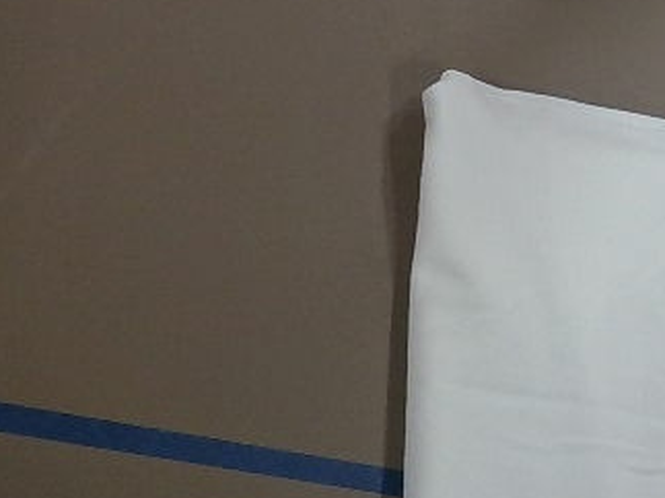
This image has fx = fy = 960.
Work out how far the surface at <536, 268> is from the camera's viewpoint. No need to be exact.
about 0.43m
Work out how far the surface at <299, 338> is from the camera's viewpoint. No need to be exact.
about 0.39m
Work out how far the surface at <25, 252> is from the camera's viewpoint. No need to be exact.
about 0.37m
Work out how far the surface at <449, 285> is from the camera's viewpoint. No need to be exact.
about 0.42m
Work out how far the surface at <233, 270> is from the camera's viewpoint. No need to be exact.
about 0.39m
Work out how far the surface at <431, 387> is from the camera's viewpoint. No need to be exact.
about 0.40m
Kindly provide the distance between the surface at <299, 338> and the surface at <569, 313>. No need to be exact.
about 0.12m
